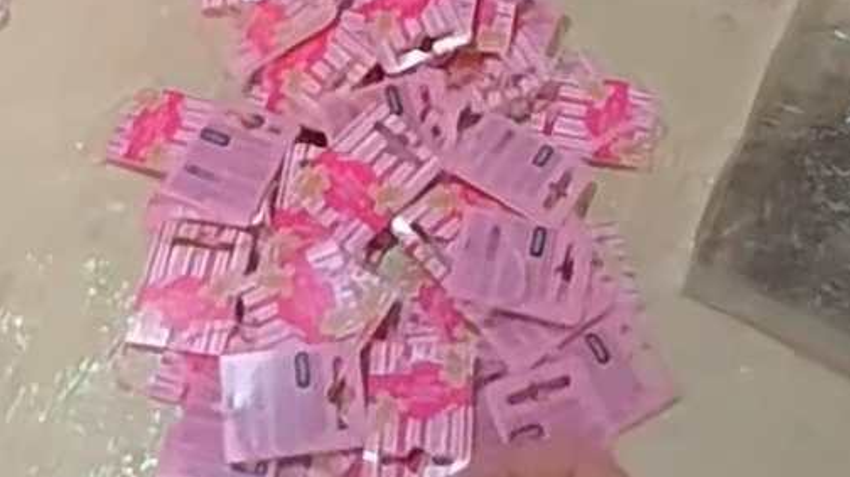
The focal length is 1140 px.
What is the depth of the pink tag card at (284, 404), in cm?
49.1
